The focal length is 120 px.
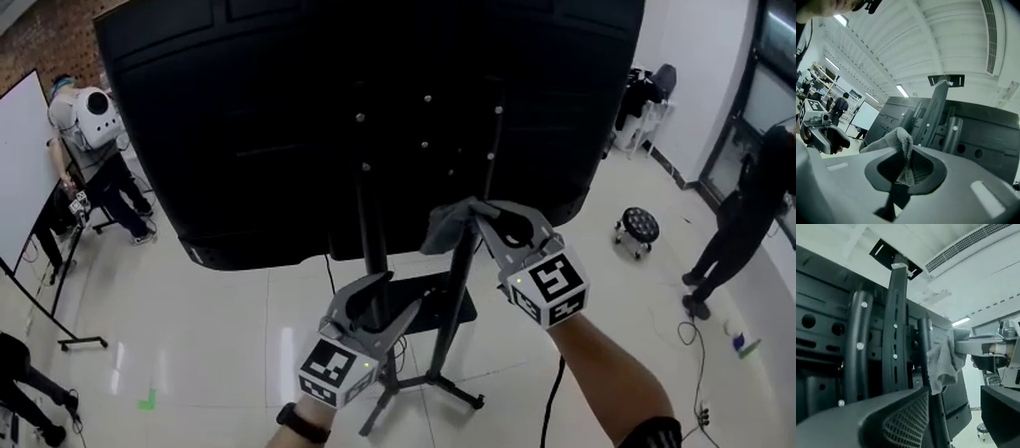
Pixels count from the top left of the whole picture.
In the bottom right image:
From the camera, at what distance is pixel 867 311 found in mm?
277

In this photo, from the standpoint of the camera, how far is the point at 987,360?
0.696ft

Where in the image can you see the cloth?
[943, 360]

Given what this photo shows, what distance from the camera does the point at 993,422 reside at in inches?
2.33

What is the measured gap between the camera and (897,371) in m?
0.325

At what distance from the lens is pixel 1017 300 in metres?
2.240

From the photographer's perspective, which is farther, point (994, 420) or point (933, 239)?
point (933, 239)

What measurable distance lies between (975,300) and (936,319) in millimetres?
2549

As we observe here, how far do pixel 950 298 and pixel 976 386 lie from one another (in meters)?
2.782

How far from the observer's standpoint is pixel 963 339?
8.79 inches

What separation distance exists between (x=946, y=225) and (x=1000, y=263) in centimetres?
90.5

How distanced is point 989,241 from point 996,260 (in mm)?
328

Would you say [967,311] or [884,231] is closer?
[884,231]

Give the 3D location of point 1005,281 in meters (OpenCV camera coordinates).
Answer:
(2.018, -1.233, 1.779)

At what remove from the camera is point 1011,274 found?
156.5 centimetres

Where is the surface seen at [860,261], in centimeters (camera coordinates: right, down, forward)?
(-78.0, -107.1, 166.7)

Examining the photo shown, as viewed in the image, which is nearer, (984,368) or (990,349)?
(990,349)

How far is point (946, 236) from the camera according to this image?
119.9 centimetres
